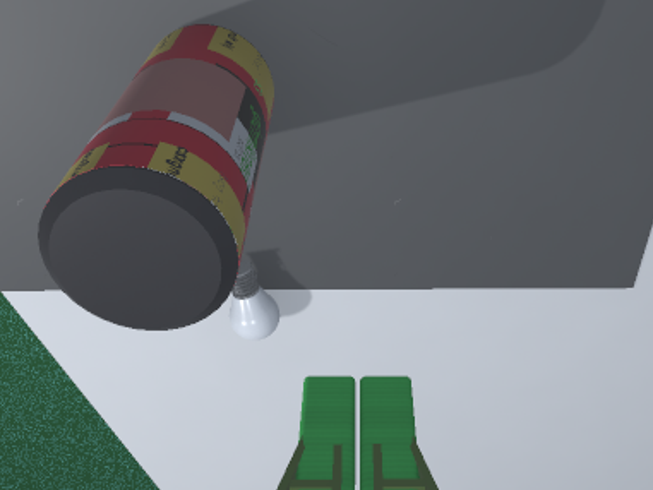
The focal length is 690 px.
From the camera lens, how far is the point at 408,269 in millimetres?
349

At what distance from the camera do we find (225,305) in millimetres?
365

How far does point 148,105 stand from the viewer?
0.693ft

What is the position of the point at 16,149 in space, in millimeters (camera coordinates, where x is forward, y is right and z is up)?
(319, -137, 41)

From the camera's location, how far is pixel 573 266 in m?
0.346

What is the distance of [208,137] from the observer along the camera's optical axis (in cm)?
20.5

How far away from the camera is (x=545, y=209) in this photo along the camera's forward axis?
12.94 inches

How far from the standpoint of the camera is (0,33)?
291mm

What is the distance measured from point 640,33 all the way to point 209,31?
174mm

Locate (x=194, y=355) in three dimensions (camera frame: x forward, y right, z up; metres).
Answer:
(0.384, -0.073, -0.062)

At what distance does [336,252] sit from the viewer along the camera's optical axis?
0.345 metres
